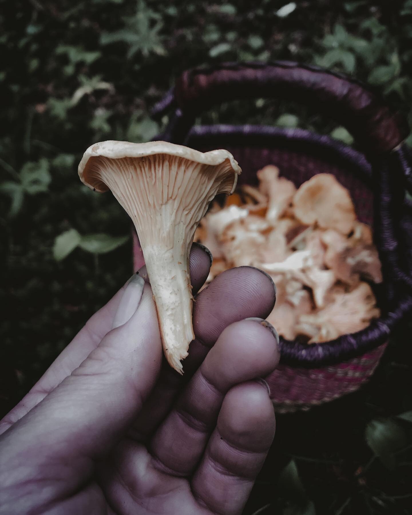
1. Give the depth of the purple basket rim at column 284, row 134 relative to the camera. Answer in cm.
approx. 40.8 cm
